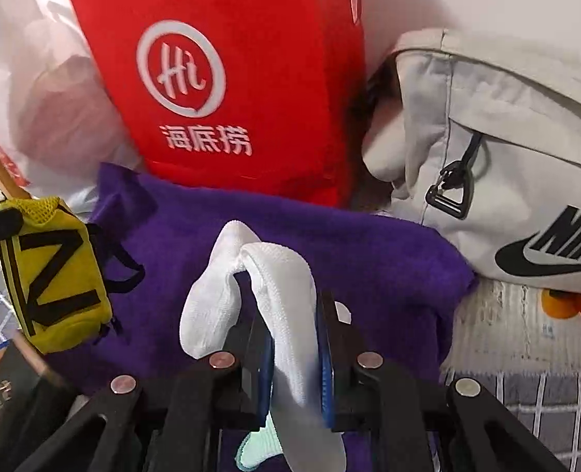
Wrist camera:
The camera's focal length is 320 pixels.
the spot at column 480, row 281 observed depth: 234 mm
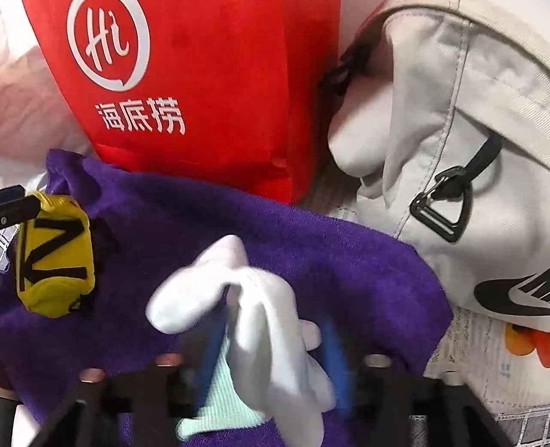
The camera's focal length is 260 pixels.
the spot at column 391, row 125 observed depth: 127 mm
